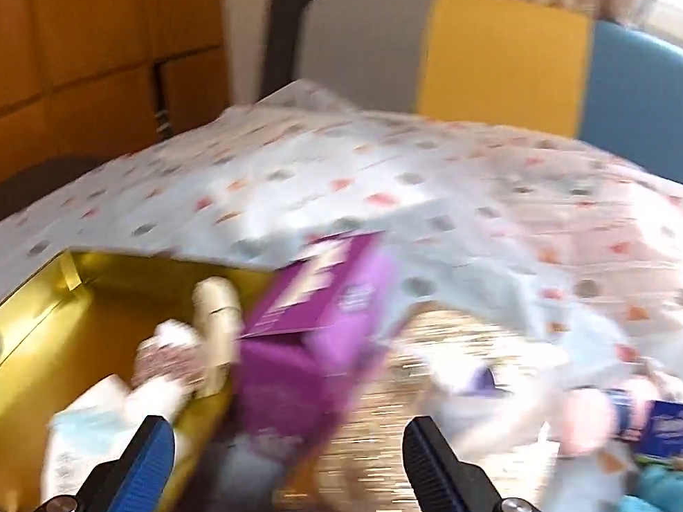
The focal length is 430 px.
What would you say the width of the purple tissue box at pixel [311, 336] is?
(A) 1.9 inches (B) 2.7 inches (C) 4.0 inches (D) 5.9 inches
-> B
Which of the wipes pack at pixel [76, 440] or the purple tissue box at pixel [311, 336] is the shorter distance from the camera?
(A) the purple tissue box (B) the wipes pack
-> A
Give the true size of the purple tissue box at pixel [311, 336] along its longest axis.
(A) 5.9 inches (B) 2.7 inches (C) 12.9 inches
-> A
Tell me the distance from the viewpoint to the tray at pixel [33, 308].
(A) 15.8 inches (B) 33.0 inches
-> A
